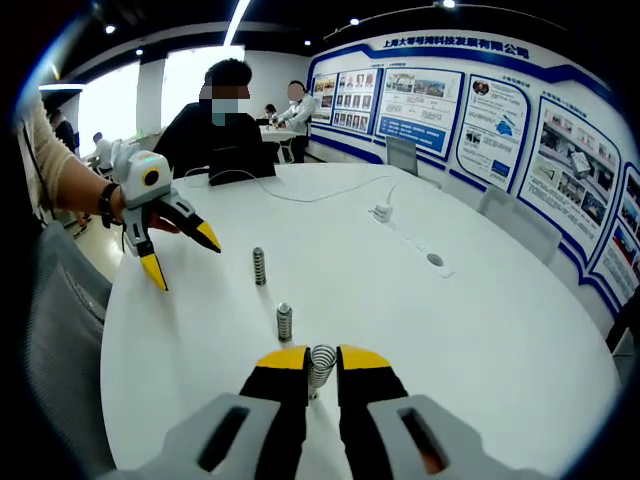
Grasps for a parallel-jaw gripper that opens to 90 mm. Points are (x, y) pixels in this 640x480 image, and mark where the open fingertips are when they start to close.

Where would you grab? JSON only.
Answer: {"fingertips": [[246, 262], [274, 274]]}

